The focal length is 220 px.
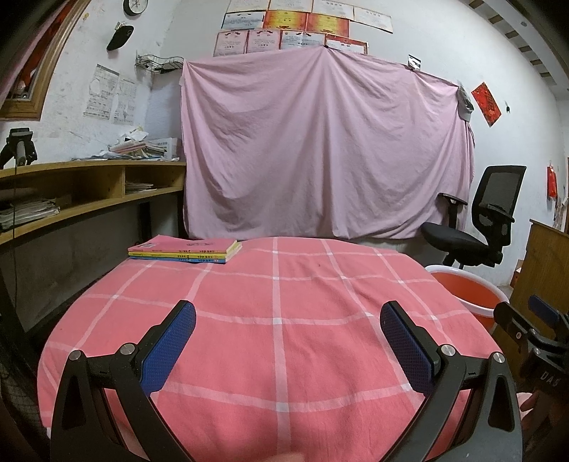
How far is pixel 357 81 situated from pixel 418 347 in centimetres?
135.1

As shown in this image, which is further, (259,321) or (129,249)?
(129,249)

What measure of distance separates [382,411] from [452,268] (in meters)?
0.594

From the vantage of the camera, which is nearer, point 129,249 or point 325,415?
point 325,415

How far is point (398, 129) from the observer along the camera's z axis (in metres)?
1.030

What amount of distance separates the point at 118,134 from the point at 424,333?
1347 mm

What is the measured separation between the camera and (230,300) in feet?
0.819

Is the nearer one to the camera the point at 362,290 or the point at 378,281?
the point at 362,290

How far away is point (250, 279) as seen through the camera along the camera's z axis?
0.990 feet

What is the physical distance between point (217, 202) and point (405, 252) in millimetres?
1173

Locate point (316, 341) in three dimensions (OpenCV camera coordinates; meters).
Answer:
(0.030, 0.100, 0.198)

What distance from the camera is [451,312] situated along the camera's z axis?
0.231 meters

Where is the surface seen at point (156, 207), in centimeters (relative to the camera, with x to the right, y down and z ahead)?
(-80.5, -20.2, 117.7)

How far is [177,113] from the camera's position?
3.318 feet

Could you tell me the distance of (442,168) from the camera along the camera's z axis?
1.071 meters

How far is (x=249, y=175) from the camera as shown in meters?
1.104

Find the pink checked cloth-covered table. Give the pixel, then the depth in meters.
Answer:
(277,320), 0.224 meters

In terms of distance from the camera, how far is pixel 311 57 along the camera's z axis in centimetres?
91.6
